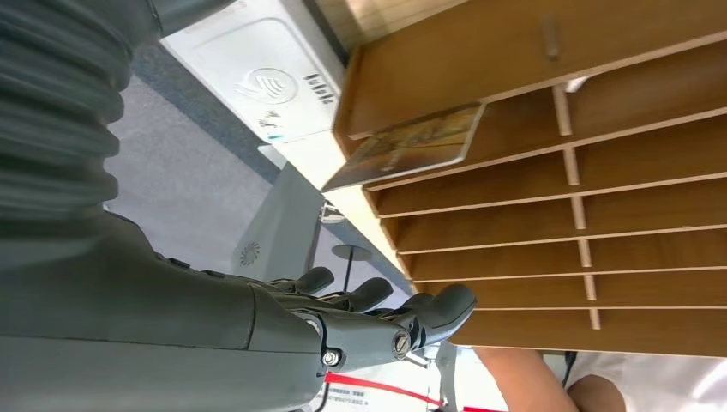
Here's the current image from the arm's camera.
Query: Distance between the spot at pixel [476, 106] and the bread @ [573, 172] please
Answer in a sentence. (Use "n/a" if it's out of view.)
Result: n/a
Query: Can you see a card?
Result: Yes
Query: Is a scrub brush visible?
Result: No
